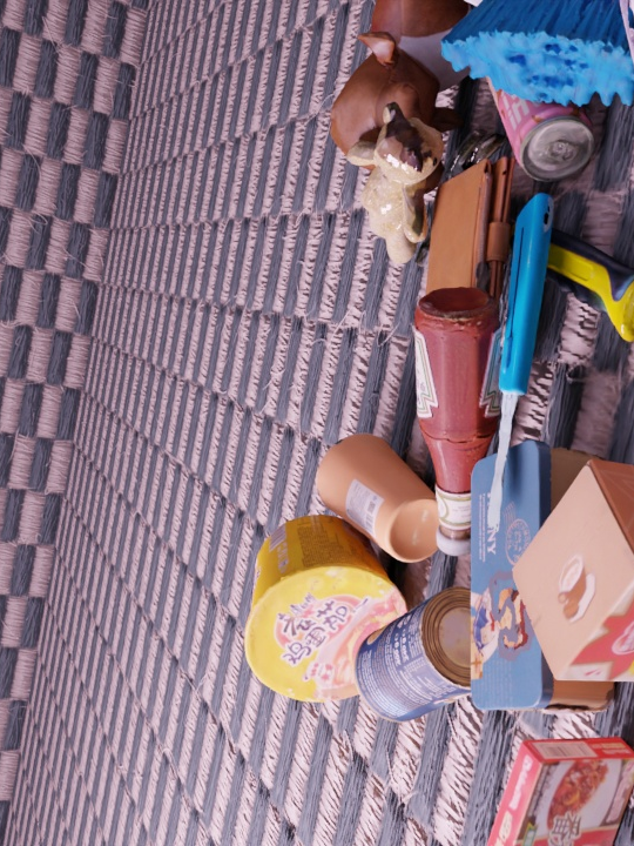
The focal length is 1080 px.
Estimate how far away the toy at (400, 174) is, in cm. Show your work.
Edges: (419, 120), (392, 262)
Actual size parallel to the image plane ≈ 11.8 cm
Size in the image = √((419 − 392)² + (262 − 120)²) = 145 px
Distance = focal length × actual size ÷ size in the image = 1080 × 11.8 ÷ 145 = 87.9 cm
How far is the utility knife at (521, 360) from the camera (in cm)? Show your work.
Edges: (538, 194), (489, 528)
Actual size parallel to the image plane ≈ 22.4 cm
Size in the image = √((538 − 489)² + (528 − 194)²) = 338 px
Distance = focal length × actual size ÷ size in the image = 1080 × 22.4 ÷ 338 = 71.6 cm
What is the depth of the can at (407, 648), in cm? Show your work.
Edges: (463, 588), (377, 714)
Actual size parallel to the image plane ≈ 11.2 cm
Size in the image = √((463 − 377)² + (714 − 588)²) = 153 px
Distance = focal length × actual size ÷ size in the image = 1080 × 11.2 ÷ 153 = 79.1 cm
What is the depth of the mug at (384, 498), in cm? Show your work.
Edges: (322, 458), (437, 547)
Actual size parallel to the image plane ≈ 12.3 cm
Size in the image = √((437 − 322)² + (547 − 458)²) = 145 px
Distance = focal length × actual size ÷ size in the image = 1080 × 12.3 ÷ 145 = 91.6 cm
